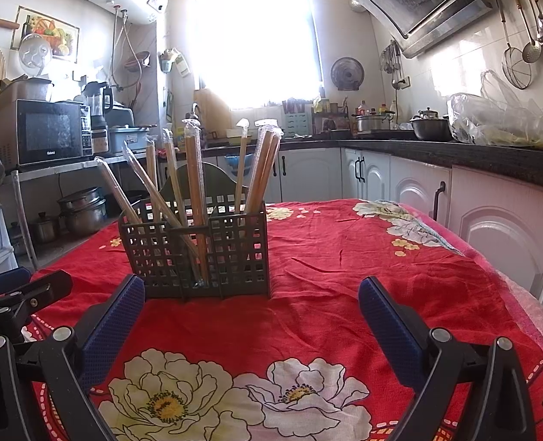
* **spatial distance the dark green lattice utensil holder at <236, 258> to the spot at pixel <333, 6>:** 2.60 m
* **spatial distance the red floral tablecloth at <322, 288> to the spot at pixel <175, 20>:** 2.74 m
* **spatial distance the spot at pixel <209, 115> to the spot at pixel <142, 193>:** 0.96 m
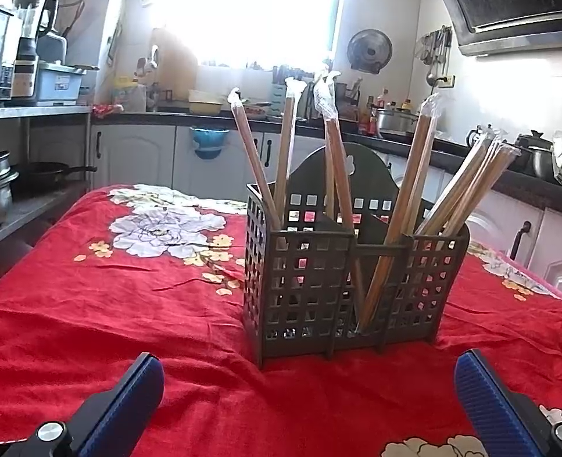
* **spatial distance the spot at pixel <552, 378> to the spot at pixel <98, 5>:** 2.27 m
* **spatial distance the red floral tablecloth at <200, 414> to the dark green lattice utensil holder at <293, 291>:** 0.11 m
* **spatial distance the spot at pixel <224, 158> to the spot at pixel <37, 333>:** 1.48 m
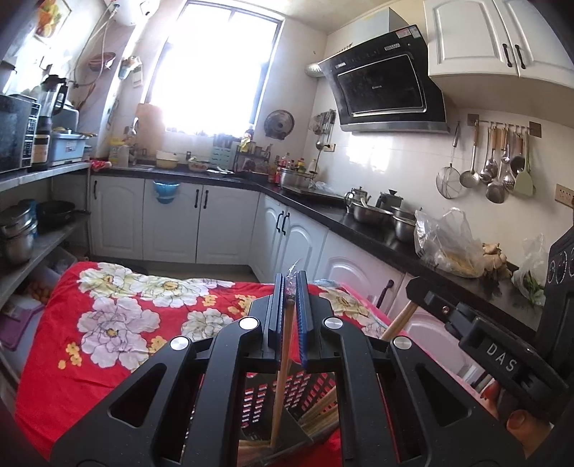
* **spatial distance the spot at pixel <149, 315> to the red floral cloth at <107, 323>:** 0.09 m
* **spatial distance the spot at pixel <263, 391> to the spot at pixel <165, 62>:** 2.43 m
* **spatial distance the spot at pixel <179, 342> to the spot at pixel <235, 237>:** 1.58 m
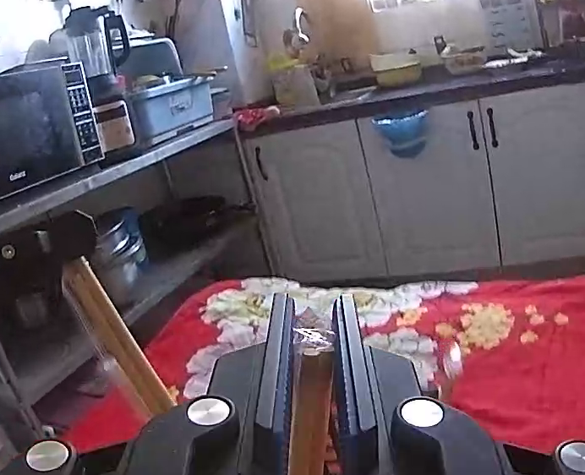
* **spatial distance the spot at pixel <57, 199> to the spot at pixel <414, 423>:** 1.15 m
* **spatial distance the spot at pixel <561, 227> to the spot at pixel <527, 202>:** 0.15 m
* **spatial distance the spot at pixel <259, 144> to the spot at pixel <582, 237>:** 1.19 m
